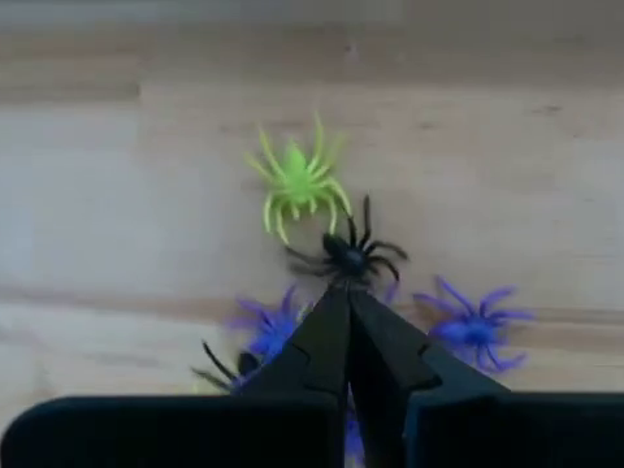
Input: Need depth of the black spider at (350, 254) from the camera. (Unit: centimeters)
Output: about 12.2 centimeters
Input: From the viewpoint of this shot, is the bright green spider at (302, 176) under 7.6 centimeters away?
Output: no
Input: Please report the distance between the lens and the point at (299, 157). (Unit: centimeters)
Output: about 12.2 centimeters
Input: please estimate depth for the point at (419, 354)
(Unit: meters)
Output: about 0.070 meters
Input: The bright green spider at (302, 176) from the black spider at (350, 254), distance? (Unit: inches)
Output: about 1.0 inches
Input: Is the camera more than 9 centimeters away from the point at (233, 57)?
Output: yes
